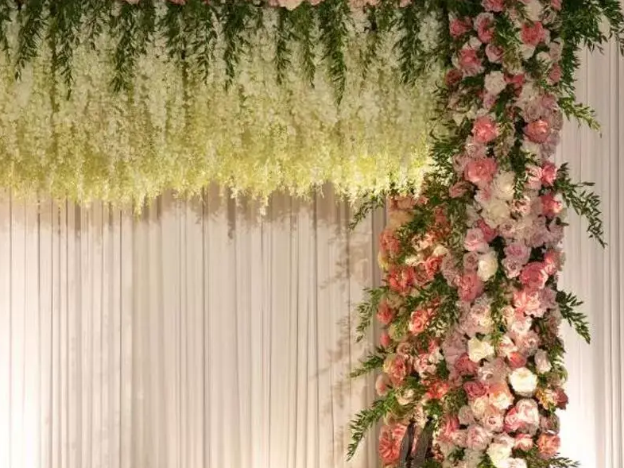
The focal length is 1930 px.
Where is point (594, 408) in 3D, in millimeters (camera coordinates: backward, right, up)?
(-13039, 1880, -1170)

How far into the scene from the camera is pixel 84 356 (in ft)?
44.3

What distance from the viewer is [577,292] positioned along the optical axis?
1320 cm

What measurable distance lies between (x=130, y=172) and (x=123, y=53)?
5.01ft

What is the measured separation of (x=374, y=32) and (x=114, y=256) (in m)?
3.93

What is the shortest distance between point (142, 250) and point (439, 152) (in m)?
3.77

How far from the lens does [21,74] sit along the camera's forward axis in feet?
32.9

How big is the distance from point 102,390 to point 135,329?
0.49 meters

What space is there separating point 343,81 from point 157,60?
993 millimetres

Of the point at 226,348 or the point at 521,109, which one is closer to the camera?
the point at 521,109

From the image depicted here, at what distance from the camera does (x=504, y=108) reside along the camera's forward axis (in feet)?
33.3

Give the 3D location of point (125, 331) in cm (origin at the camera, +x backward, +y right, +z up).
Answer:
(-1355, -131, -69)

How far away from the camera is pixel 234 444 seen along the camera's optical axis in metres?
13.5

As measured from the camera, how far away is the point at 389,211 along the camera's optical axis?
504 inches

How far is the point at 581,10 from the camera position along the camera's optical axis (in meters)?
10.3

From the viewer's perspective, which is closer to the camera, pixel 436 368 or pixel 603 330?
pixel 436 368

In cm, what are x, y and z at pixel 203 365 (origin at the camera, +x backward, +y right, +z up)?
(-1356, -76, -93)

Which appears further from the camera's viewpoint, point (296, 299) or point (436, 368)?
point (296, 299)

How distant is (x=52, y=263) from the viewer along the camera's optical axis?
1353 centimetres

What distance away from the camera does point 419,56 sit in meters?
10.3

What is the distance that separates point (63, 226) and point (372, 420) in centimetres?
324
